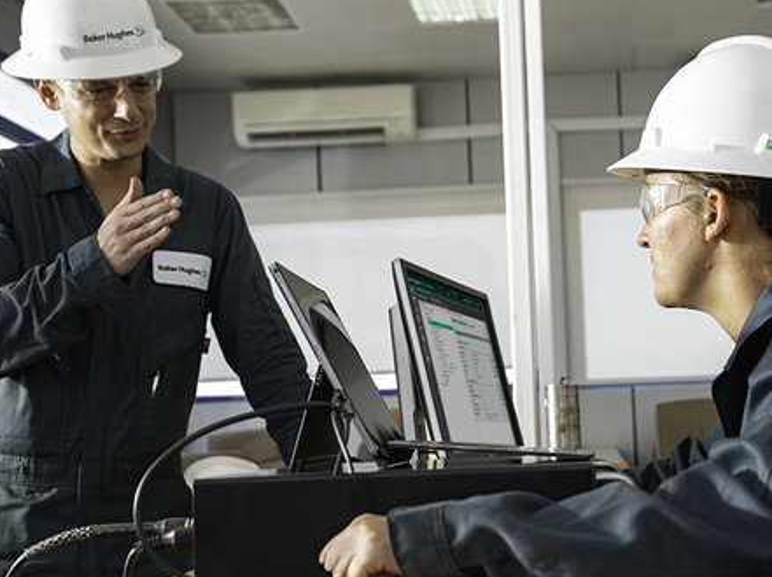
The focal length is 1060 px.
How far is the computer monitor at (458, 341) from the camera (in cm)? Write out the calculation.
Edge pixels: (393, 260), (522, 446)
Real size ≈ 34.4 cm
Size in pixels = sqrt((522 - 393)^2 + (446 - 260)^2) = 226 px
Depth = focal length * real size / size in pixels = 1060 * 34.4 / 226 = 161.3 cm
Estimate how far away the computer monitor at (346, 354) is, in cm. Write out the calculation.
Edge pixels: (286, 267), (394, 465)
Real size ≈ 27.3 cm
Size in pixels = sqrt((394 - 286)^2 + (465 - 267)^2) = 226 px
Depth = focal length * real size / size in pixels = 1060 * 27.3 / 226 = 128.0 cm
